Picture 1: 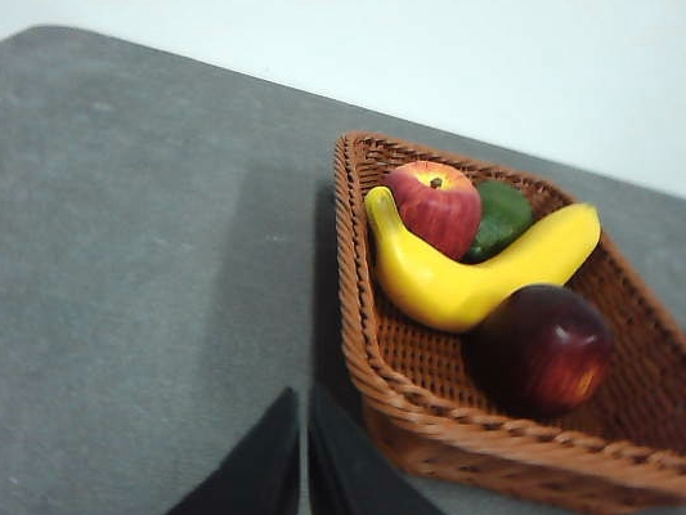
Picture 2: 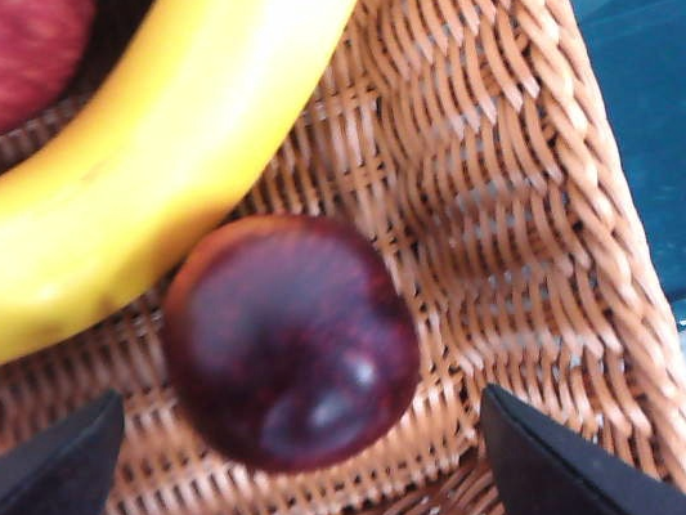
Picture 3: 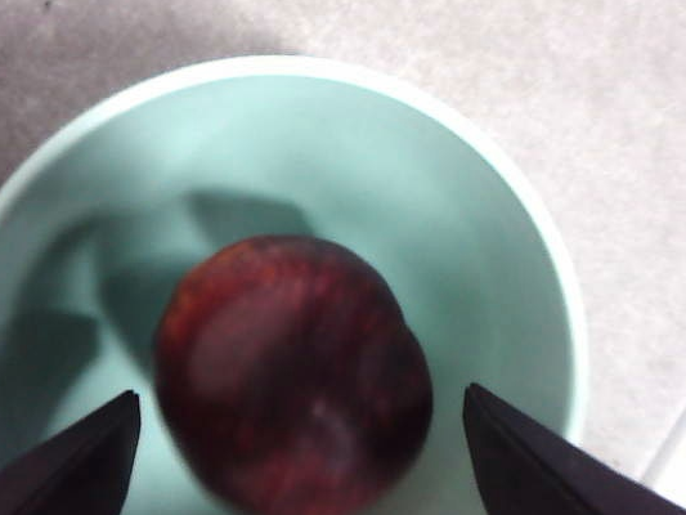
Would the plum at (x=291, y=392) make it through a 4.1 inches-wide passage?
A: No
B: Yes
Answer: B
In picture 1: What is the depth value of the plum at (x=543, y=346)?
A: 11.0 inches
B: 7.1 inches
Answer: A
